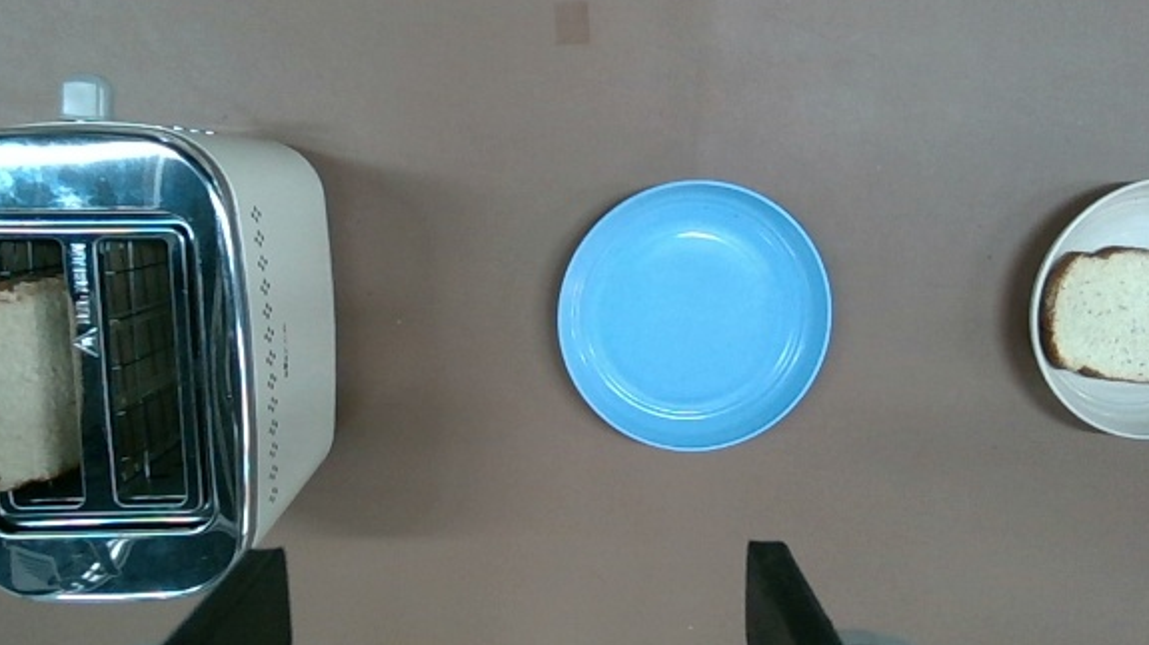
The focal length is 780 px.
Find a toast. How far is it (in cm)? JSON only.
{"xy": [8, 388], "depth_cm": 36.8}
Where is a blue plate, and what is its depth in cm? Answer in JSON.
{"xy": [694, 314], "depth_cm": 57.3}
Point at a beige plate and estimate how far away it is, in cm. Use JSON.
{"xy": [1108, 406], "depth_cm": 58.6}
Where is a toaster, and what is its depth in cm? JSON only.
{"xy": [274, 322], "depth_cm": 42.9}
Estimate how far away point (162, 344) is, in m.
0.431
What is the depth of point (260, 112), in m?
0.549
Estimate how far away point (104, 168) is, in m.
0.373
